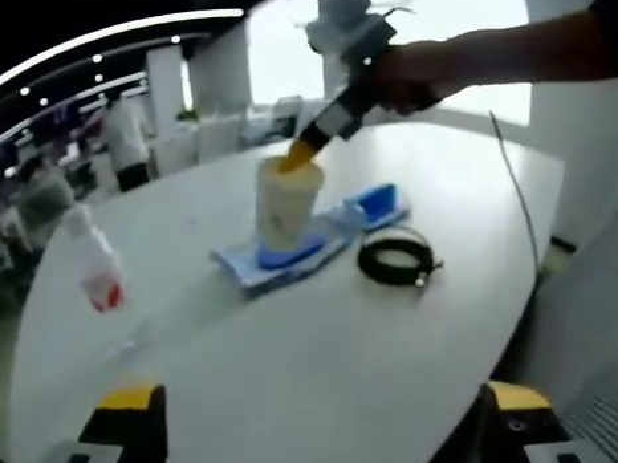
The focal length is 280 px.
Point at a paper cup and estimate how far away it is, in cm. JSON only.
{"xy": [285, 194], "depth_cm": 24.0}
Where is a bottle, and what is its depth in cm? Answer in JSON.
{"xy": [102, 276], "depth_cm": 22.5}
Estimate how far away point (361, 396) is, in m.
0.229
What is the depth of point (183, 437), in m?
0.195
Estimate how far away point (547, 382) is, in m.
0.190
